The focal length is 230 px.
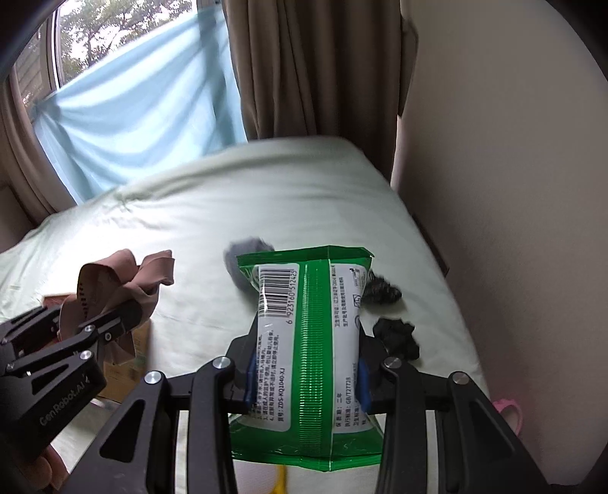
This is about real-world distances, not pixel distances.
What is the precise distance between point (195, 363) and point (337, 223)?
354mm

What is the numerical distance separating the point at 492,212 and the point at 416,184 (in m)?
0.332

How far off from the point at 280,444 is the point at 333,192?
501mm

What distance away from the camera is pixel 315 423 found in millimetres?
71

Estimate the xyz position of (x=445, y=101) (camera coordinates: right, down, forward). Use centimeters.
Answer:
(35.5, -39.6, 40.2)

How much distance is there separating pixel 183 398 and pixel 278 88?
746 millimetres

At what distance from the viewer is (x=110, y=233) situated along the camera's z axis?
1.696ft

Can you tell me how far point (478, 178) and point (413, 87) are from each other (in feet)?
1.208

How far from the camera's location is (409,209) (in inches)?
29.34

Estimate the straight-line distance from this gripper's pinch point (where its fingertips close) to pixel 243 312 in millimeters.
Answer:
240

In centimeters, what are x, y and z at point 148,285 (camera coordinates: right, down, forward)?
(-9.9, 1.6, 12.6)

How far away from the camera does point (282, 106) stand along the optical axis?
0.614 m

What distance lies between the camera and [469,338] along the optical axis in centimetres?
27.2

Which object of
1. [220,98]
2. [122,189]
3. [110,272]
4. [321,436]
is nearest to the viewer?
[321,436]

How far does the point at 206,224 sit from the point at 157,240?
0.131 meters

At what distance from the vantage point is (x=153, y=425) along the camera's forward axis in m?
0.043

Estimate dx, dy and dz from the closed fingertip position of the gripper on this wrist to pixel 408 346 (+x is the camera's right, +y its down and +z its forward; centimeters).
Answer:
(13.2, 7.3, 13.3)

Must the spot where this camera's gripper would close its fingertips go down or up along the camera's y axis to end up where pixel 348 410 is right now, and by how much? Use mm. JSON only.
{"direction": "down", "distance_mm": 19}

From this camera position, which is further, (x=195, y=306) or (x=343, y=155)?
(x=343, y=155)

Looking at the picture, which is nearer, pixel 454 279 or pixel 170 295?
pixel 170 295

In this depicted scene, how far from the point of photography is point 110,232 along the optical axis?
1.704 feet

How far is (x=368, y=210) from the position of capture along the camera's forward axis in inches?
18.41

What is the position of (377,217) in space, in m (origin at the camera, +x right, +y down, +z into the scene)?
(0.150, -0.086, 0.452)

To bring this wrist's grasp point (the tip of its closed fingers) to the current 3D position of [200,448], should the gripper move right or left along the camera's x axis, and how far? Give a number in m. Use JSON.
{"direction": "left", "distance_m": 0.027}

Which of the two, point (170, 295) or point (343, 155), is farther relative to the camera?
point (343, 155)

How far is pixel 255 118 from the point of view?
0.636m

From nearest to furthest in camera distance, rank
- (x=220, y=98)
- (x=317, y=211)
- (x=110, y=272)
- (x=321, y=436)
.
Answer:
(x=321, y=436) < (x=110, y=272) < (x=317, y=211) < (x=220, y=98)
